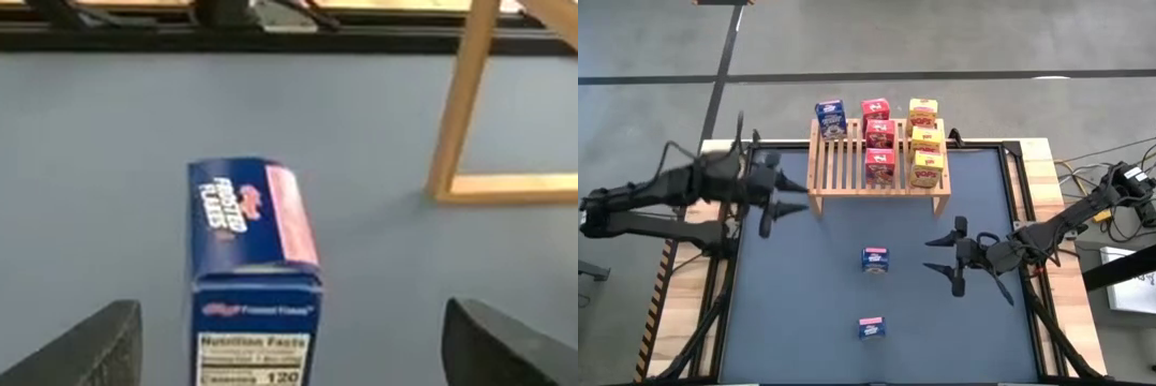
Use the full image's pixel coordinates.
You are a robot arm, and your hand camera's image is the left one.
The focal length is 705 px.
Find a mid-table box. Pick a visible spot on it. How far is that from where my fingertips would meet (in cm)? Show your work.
Where the fingertips would meet: at (308, 335), depth ≈ 10.9 cm
Mid-table box: at (243, 330), depth ≈ 22.6 cm
Ahead = object depth - fingertip depth = 22.6 - 10.9 = 11.7 cm
Right of the fingertips ≈ -0.9 cm
Down from the fingertips ≈ 1.8 cm
Total distance = √(ahead² + right² + down²) = √(11.7² + (-0.9)² + 1.8²) = 11.9 cm
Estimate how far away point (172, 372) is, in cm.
34.3
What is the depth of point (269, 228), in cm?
23.1
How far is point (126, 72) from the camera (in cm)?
60.8
